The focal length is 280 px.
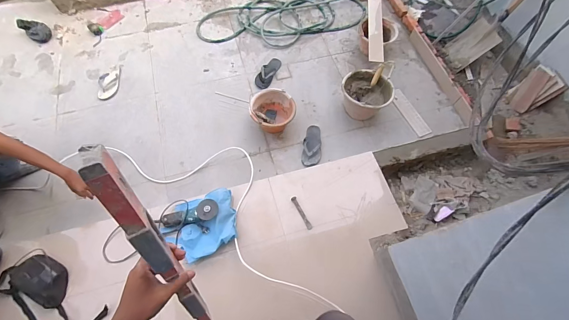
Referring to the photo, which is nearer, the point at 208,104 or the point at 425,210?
the point at 425,210

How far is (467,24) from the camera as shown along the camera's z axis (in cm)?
195.5

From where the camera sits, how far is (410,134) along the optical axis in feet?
5.457

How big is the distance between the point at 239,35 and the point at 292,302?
1.680 meters

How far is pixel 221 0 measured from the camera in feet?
6.936

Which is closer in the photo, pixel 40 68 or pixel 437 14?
pixel 40 68

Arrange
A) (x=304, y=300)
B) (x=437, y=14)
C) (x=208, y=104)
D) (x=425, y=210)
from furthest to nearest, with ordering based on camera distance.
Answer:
(x=437, y=14)
(x=208, y=104)
(x=425, y=210)
(x=304, y=300)

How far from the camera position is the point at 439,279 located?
2.873 ft

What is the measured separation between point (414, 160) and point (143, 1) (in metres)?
2.210

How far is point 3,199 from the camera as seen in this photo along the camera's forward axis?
1.389 metres

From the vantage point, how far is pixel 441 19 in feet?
6.658

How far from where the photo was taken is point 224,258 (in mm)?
1232

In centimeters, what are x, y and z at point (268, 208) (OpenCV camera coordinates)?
(-8.0, 23.5, 137.7)

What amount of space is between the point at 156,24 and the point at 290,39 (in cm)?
97.3

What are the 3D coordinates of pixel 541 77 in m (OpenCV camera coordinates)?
(1.458, -0.471, 1.645)

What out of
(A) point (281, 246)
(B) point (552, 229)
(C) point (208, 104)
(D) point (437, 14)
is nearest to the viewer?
(B) point (552, 229)

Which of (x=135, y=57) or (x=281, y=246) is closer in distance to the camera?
(x=281, y=246)

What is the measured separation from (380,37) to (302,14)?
62.4cm

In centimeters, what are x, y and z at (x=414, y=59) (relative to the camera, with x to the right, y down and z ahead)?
(85.4, -66.3, 188.9)

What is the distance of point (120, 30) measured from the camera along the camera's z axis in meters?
1.953

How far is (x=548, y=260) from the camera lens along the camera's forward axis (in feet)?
1.896

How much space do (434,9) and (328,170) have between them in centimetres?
159.0

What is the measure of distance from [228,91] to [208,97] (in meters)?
0.131
